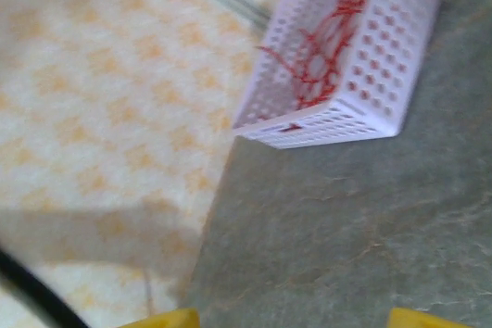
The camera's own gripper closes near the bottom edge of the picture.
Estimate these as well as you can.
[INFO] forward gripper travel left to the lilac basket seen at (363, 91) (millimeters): 242
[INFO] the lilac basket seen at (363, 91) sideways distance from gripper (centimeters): 6 right
